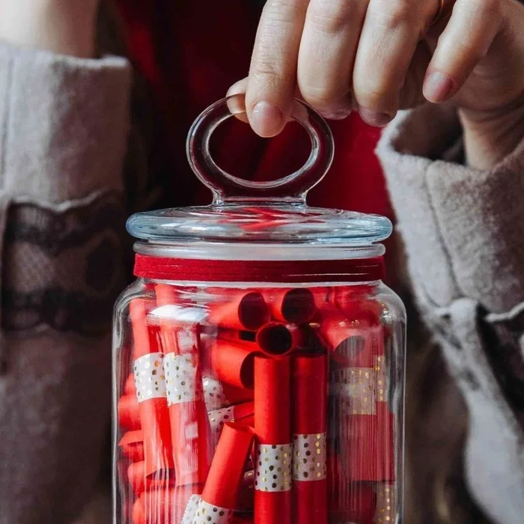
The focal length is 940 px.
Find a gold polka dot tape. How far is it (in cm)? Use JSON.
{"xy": [182, 379], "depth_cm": 34.7}
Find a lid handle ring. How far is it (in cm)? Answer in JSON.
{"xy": [250, 188], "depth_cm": 40.2}
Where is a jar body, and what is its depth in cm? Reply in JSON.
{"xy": [259, 403], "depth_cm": 33.8}
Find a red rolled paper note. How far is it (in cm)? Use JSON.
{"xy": [183, 386], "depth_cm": 34.7}
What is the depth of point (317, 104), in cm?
37.5
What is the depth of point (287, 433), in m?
0.34
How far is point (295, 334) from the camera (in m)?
0.35
